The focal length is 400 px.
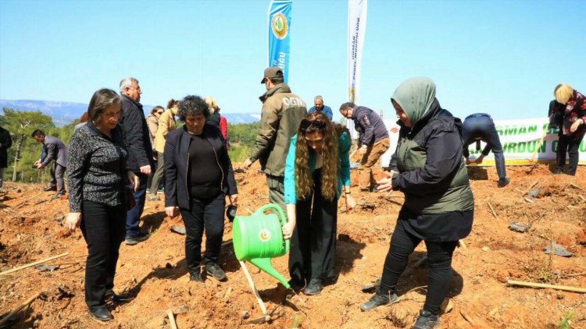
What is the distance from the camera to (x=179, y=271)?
15.0 feet

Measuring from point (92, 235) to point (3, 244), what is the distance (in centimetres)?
352

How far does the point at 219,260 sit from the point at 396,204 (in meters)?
3.38

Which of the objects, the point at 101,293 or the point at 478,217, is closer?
the point at 101,293

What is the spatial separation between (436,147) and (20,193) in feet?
34.9

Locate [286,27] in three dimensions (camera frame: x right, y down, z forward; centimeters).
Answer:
(-16, -364, 1052)

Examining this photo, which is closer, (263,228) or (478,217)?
(263,228)

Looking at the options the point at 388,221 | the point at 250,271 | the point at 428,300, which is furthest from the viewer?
the point at 388,221

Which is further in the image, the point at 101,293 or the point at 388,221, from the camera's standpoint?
the point at 388,221

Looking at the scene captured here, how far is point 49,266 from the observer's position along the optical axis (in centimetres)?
476

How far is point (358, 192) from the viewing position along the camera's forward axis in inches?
318

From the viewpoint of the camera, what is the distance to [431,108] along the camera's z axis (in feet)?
9.01

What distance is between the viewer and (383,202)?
22.4ft

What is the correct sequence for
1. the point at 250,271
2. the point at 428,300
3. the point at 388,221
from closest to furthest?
1. the point at 428,300
2. the point at 250,271
3. the point at 388,221

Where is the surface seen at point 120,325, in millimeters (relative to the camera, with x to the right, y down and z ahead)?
(-1457, 1364, 3348)

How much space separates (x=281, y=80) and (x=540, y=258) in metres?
3.33

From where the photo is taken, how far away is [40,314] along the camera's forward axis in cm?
349

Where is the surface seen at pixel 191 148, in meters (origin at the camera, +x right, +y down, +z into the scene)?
(-0.96, -0.15, 3.74)

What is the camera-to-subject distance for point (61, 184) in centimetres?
902

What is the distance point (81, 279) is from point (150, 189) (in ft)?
11.4

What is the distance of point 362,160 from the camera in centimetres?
816

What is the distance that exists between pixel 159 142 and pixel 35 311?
146 inches

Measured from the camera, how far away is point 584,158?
30.5ft
